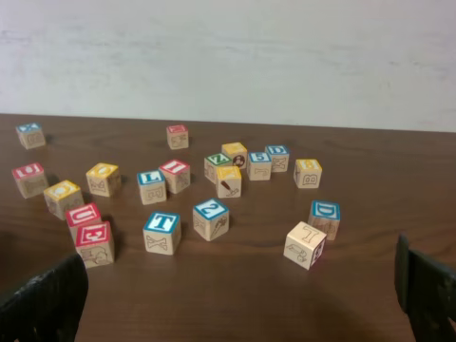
Q1. How far off are the gripper fingertips from the ball block at (161, 228)?
A1. 226 mm

Q2. How far ahead along the tool axis is the yellow-faced cube at (63, 195) from the TCP?
A2. 229 mm

Q3. Which direction and how far sideways to align the fingertips with the yellow-faced cube at (63, 195)?
A3. Left 199 mm

